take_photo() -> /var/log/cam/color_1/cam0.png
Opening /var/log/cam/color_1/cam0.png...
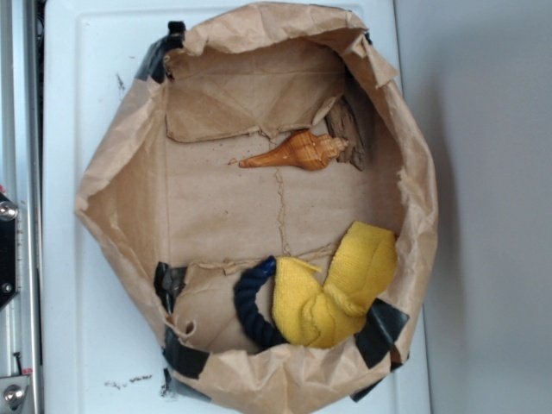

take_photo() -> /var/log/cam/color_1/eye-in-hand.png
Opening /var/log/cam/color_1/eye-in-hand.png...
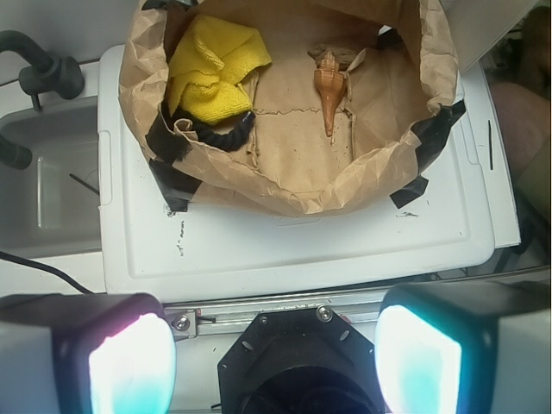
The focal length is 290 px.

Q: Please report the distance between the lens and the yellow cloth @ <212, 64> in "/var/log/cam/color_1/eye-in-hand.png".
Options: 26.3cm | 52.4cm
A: 26.3cm
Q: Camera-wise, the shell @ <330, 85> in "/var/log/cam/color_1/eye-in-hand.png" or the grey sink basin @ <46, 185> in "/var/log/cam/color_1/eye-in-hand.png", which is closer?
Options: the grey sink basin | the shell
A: the shell
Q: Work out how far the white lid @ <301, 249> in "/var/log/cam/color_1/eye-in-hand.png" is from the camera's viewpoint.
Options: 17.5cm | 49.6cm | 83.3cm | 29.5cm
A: 29.5cm
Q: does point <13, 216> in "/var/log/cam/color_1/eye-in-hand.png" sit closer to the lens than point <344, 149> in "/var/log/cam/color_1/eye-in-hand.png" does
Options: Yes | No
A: No
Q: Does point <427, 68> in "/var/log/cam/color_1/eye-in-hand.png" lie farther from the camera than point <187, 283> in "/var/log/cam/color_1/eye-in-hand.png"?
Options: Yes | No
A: No
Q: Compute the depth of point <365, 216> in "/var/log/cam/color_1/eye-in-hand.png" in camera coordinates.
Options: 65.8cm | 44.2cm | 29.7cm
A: 29.7cm
